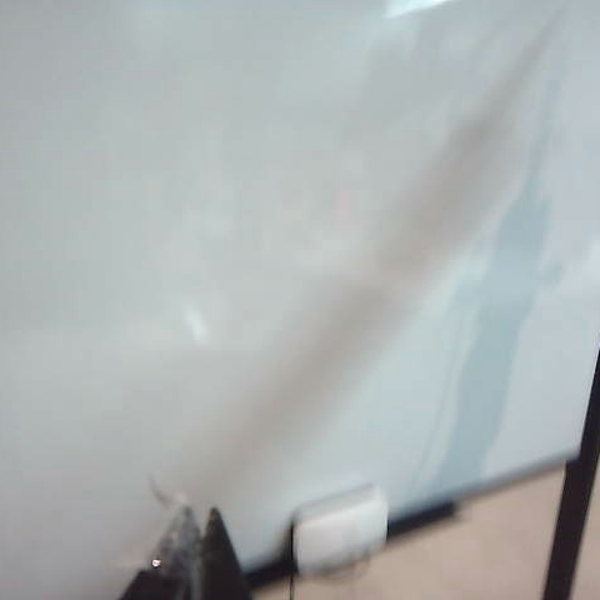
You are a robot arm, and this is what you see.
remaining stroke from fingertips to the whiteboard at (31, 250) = 14.1 inches
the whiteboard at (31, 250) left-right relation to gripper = Left
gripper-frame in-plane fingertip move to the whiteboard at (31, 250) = 6.8 inches to the left and 4.3 inches down
